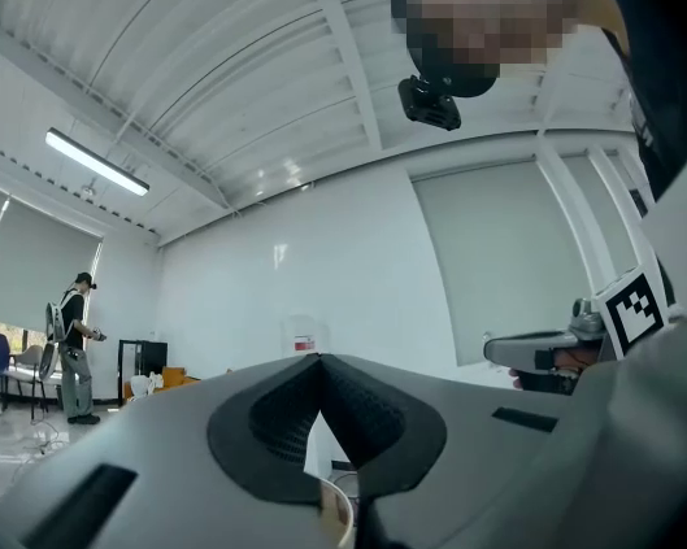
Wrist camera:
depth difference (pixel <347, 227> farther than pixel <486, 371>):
0.6 m
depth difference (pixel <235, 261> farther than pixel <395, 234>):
0.4 m
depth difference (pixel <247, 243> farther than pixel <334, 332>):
0.5 m
